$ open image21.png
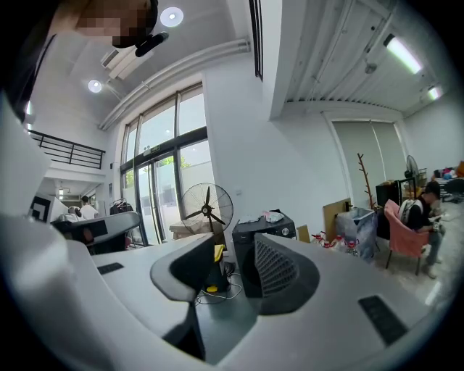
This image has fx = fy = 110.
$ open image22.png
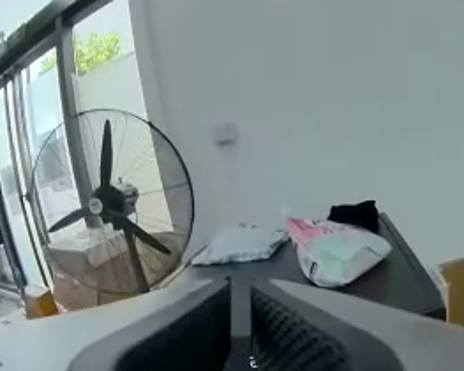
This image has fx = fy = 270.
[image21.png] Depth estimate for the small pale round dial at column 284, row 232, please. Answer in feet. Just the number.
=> 3.1
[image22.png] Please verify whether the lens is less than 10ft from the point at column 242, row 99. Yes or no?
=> Yes
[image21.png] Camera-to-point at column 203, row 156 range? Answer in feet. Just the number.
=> 8.1
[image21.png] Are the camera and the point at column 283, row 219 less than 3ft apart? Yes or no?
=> No
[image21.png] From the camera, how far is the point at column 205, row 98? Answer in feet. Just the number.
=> 7.1
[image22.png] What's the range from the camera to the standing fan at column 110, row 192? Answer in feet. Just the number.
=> 3.7
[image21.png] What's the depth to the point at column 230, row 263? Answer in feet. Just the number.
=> 6.0
